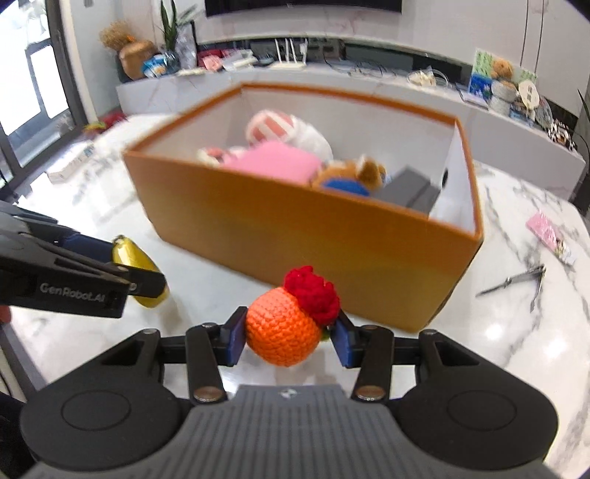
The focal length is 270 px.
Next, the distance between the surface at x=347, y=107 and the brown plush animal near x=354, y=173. About 137 mm
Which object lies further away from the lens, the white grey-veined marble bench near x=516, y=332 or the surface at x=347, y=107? The surface at x=347, y=107
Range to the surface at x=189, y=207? About 220 mm
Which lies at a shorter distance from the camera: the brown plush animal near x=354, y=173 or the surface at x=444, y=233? The surface at x=444, y=233
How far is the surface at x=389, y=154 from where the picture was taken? About 324 mm
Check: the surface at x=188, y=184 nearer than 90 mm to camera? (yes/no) No
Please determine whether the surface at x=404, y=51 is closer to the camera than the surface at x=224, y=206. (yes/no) No
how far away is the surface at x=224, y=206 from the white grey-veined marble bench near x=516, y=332 About 305 mm
